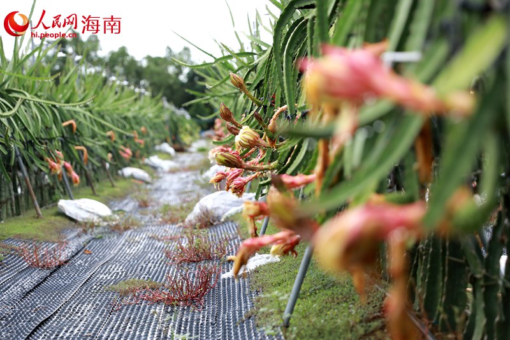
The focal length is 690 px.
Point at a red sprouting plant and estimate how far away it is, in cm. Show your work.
Location: (178, 289)
Edge pixels: (114, 307), (218, 277)
Apparent size = sqrt((218 - 114)^2 + (307 - 277)^2) = 108 px
Physical size: about 48.9 cm
Depth = focal length * physical size / apparent size = 690 * 48.9 / 108 = 312.4 cm
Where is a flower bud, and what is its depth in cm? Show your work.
Location: (249, 139)
Edge pixels: (236, 136), (268, 144)
Apparent size = sqrt((268 - 236)^2 + (144 - 136)^2) = 33 px
Physical size: about 10.1 cm
Depth = focal length * physical size / apparent size = 690 * 10.1 / 33 = 211.2 cm
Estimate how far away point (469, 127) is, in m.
1.23
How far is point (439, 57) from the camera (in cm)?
129.2
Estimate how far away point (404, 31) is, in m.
1.39
